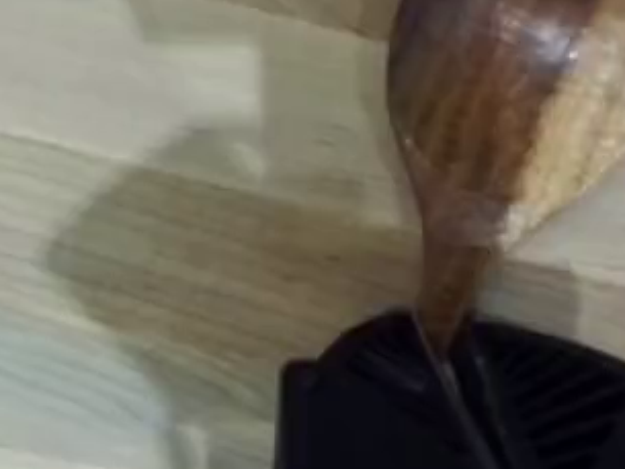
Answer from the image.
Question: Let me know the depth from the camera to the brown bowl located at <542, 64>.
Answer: 17.9 centimeters

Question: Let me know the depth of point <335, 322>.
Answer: 21.0 centimeters

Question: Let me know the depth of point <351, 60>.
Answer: 19.6 centimeters

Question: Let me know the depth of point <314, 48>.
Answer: 19.4 centimeters

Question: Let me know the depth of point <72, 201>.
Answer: 19.8 centimeters

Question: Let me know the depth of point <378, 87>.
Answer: 19.7 centimeters

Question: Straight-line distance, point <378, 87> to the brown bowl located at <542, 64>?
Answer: 4.1 centimeters

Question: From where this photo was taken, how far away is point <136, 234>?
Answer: 20.1 centimeters

